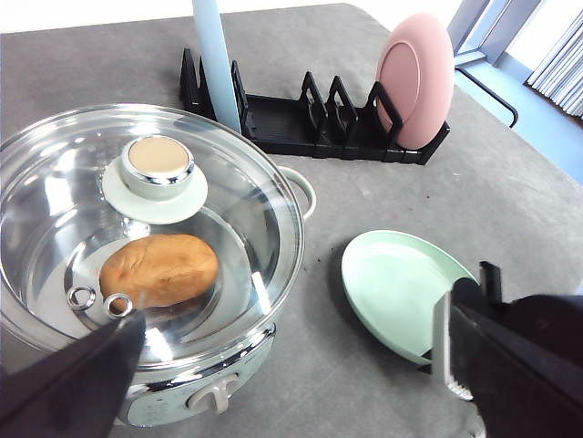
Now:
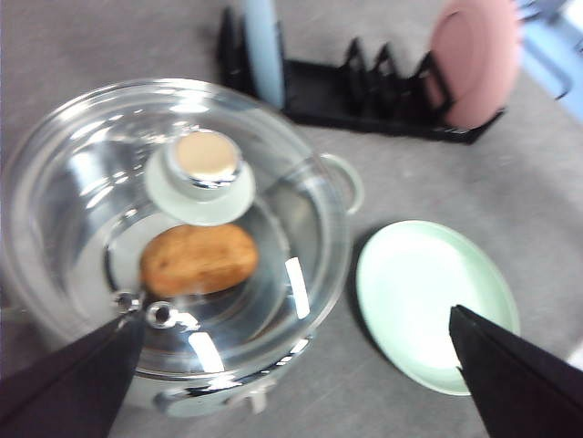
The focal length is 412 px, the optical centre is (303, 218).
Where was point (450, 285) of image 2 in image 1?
[413, 291]
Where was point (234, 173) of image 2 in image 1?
[187, 172]
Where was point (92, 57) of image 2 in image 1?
[58, 99]
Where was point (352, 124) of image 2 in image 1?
[311, 149]
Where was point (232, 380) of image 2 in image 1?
[192, 372]
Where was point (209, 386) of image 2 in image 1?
[169, 380]
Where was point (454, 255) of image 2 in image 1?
[414, 262]
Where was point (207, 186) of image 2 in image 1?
[161, 184]
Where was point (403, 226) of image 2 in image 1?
[363, 238]
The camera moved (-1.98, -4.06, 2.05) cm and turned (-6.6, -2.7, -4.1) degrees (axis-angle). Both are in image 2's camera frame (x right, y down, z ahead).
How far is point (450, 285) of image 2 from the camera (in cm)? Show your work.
Same point in image 1: (413, 291)
Lens distortion: small
Corrected for the turn = (413, 291) rotated by (6.6, 2.7, 4.1) degrees = (428, 252)
Shift in y = 252 − 285 = -33 px
Pixels from centre = 252 − 218 = 34 px
Depth = (focal length × move down − pixels from centre × move ahead) ÷ shift = (412 × (-4.06) − 34 × 2.05) ÷ (-33) = (-1672.72 − 69.7) ÷ (-33) = -1742.42 ÷ (-33) = 52.8 cm
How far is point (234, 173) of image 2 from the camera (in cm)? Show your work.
Same point in image 1: (187, 172)
Lens distortion: small
Corrected for the turn = (187, 172) rotated by (6.6, 2.7, 4.1) degrees = (211, 116)
Shift in y = 116 − 173 = -57 px
Pixels from centre = 116 − 218 = -102 px
Depth = (focal length × move down − pixels from centre × move ahead) ÷ shift = (412 × (-4.06) − (-102) × 2.05) ÷ (-57) = (-1672.72 − (-209.1)) ÷ (-57) = -1463.62 ÷ (-57) = 25.7 cm
